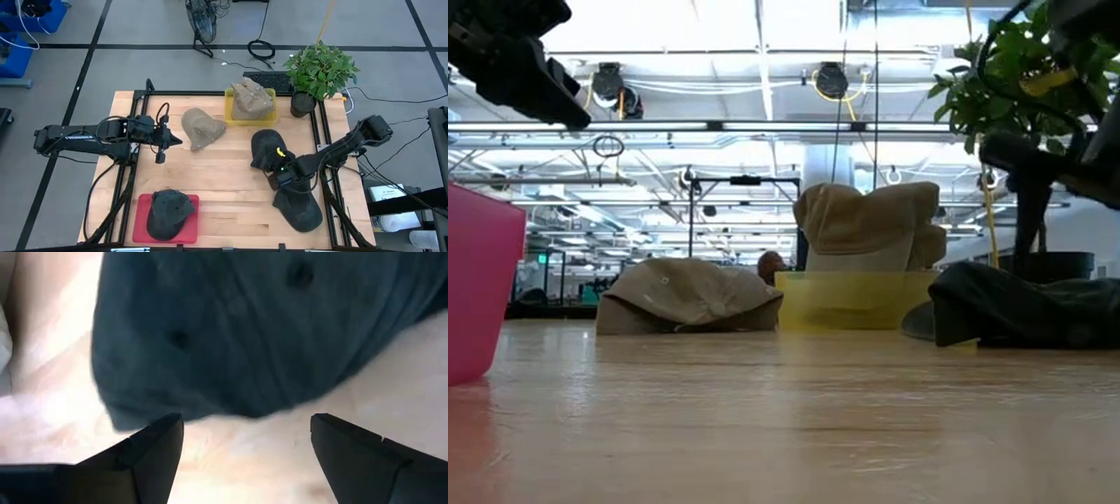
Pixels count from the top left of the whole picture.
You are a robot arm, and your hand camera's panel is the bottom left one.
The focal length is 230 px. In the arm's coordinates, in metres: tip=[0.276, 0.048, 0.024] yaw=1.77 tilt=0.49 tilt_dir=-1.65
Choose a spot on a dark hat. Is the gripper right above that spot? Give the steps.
Dark hat: pixel (245, 329)
Going straight down, the gripper lands at: (264, 402)
Gap right in the image: about -0.011 m
Gap up in the image: about 0.042 m
Image right, in the arm's axes = (cos(yaw), sin(yaw)) = (cos(1.77), sin(1.77)) = (-0.198, 0.980)
Image up, in the arm's axes = (-sin(yaw), cos(yaw)) = (-0.980, -0.198)
Move = gap right * image right + gap up * image up = -0.011 * (-0.198, 0.980) + 0.042 * (-0.980, -0.198) = (-0.039, -0.019) m
Target = tip + move = (0.276, 0.048) + (-0.039, -0.019) = (0.237, 0.029) m
Length of the move = sqrt((-0.039)^2 + (-0.019)^2) = 0.043 m
Lined up (within 0.02 m)? 0.043 >= 0.02, so no
